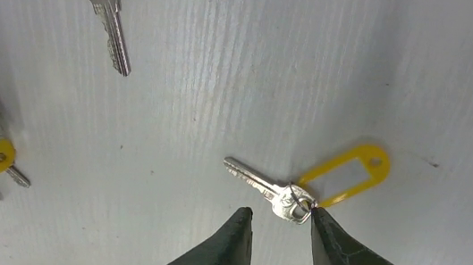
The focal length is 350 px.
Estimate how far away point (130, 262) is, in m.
0.226
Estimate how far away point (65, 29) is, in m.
0.160
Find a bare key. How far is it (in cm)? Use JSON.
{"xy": [292, 203], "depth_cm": 18.2}
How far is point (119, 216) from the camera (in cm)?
20.8
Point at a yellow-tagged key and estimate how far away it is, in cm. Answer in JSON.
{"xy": [358, 169], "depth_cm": 16.7}
